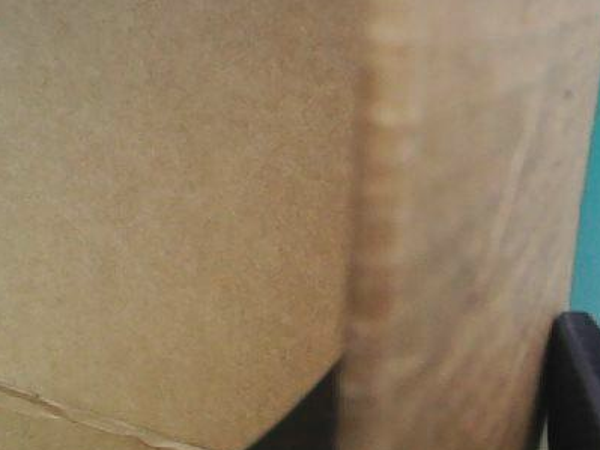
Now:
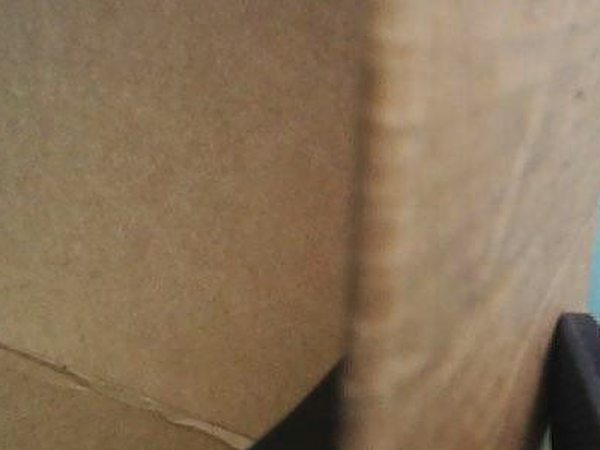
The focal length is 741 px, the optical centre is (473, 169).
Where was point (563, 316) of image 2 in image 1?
on the gripper
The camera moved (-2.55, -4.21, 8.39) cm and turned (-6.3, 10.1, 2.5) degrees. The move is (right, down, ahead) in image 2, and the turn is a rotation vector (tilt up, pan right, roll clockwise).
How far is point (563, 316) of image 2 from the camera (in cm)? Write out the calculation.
Match in image 1: it moves with the camera, so can't triangulate
Estimated depth: about 11.6 cm
